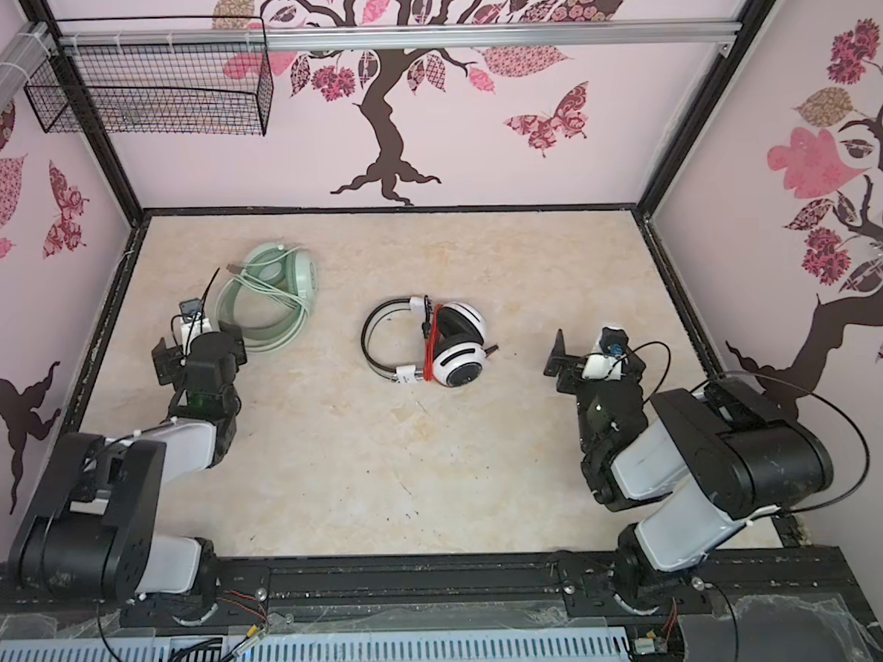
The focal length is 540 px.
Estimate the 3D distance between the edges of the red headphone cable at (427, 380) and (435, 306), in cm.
12.8
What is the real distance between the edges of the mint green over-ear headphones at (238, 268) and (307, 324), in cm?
17.3
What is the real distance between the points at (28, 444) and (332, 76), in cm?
82.9
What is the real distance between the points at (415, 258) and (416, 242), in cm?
4.5
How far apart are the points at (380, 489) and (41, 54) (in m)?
0.882
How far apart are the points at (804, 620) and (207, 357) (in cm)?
88.5
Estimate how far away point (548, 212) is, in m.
1.240
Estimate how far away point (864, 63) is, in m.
0.734
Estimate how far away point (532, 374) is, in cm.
96.2
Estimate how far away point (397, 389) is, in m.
0.949
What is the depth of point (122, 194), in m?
1.186
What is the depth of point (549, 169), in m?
1.208
